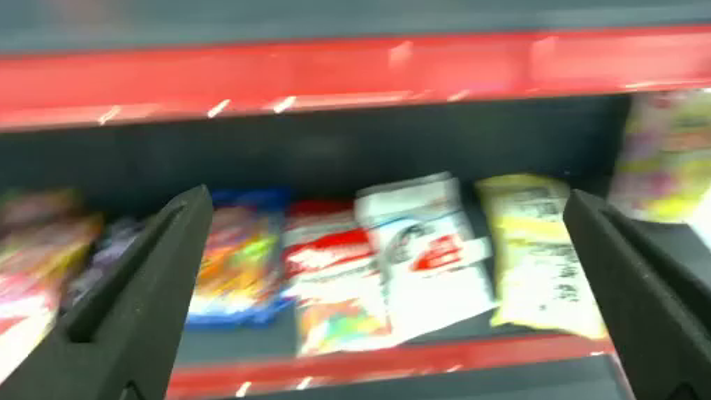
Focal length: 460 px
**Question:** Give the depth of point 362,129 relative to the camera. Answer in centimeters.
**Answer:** The depth is 70.3 centimeters.

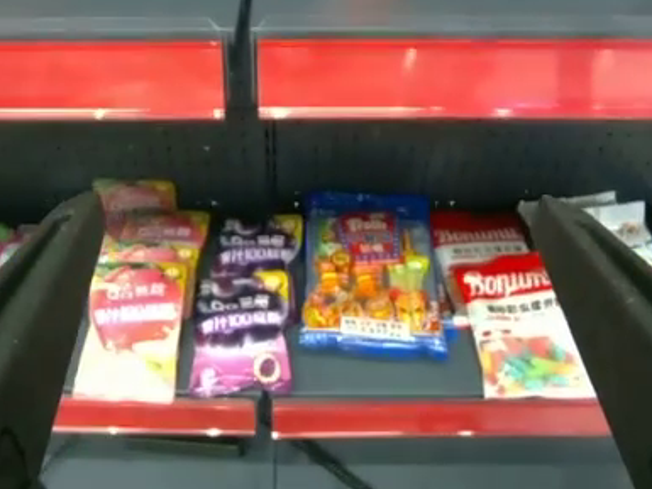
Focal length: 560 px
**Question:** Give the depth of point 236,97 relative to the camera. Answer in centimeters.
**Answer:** The depth is 30.7 centimeters.

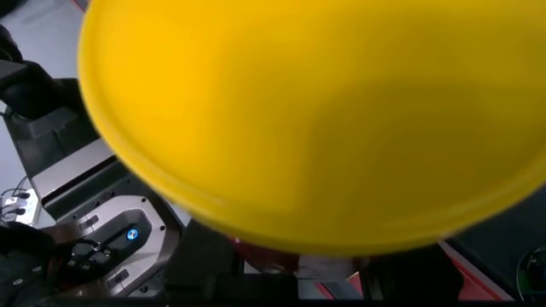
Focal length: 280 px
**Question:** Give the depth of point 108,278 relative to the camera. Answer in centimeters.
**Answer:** The depth is 37.4 centimeters.

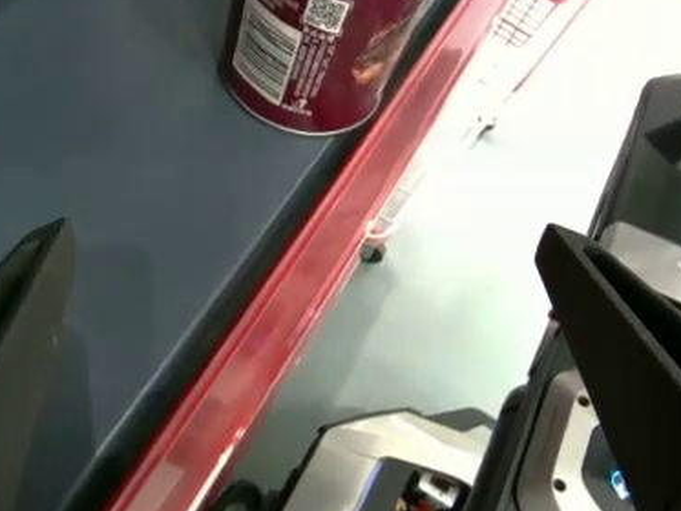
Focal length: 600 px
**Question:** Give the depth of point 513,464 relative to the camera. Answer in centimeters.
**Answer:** The depth is 38.4 centimeters.

